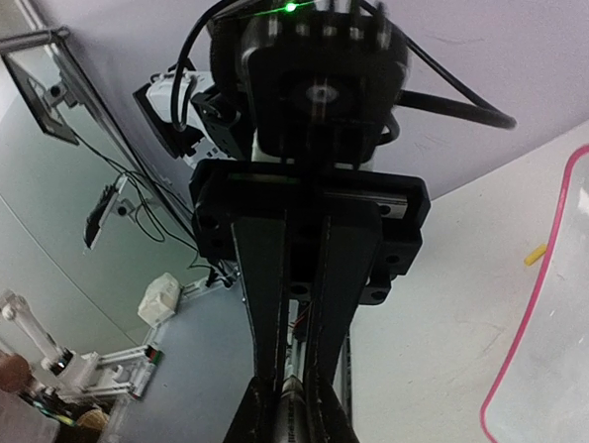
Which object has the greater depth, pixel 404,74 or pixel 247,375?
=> pixel 247,375
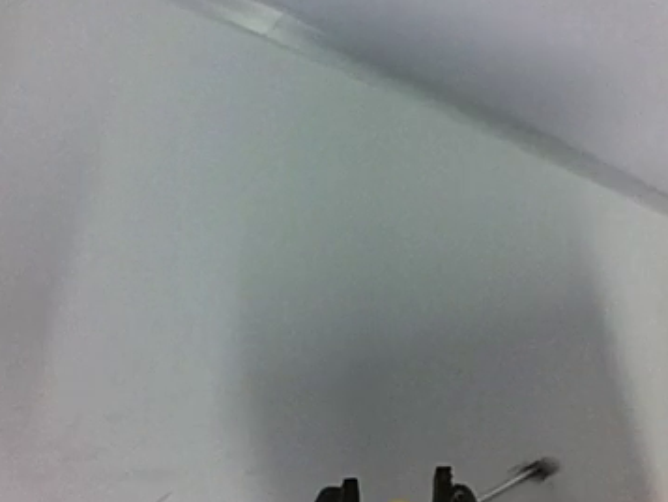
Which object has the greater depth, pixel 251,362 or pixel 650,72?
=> pixel 650,72
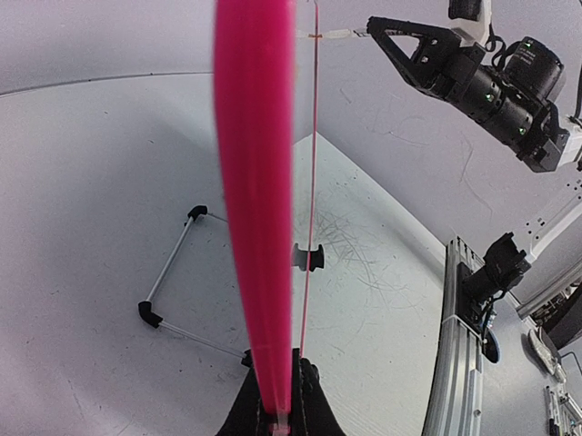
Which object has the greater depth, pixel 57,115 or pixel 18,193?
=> pixel 57,115
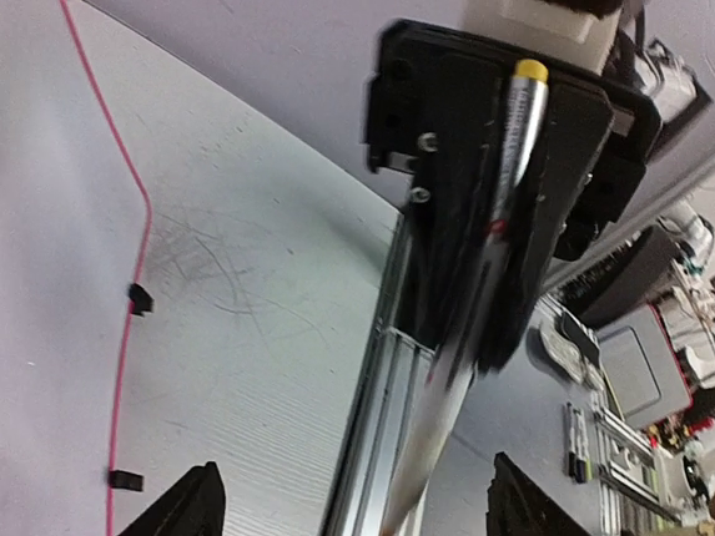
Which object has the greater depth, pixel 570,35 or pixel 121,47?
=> pixel 121,47
